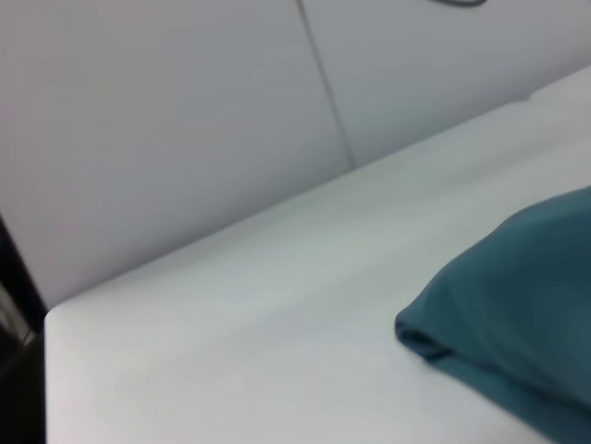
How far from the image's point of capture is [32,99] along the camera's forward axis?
2.739 feet

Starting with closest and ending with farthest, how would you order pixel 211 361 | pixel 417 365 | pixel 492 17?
pixel 417 365 < pixel 211 361 < pixel 492 17

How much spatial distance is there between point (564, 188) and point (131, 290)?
43.4 centimetres

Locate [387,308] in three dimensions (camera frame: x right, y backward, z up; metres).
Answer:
(0.064, -0.545, -0.060)

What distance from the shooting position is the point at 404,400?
0.43m

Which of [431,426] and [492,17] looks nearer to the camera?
[431,426]

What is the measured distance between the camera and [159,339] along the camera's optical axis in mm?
648

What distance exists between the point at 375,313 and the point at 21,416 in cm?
42.8

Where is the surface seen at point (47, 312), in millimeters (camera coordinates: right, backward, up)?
(-270, -866, -98)

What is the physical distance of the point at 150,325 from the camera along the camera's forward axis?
68.9 centimetres

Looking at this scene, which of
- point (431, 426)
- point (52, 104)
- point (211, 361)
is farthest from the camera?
point (52, 104)

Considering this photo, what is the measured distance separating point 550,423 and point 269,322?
26.7cm

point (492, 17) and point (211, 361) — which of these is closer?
point (211, 361)

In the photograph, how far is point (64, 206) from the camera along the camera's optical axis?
86.1 centimetres

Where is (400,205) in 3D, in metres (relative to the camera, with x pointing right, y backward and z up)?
(0.100, -0.741, 0.016)

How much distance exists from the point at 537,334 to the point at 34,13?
63.0cm

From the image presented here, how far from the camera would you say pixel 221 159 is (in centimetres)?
93.2

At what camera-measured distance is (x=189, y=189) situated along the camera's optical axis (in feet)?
3.01

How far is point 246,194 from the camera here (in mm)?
948

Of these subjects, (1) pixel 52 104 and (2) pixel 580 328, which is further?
(1) pixel 52 104

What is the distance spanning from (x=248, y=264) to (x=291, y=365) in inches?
9.25

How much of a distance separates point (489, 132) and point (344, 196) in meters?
0.18

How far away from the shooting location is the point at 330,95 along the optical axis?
0.96 m
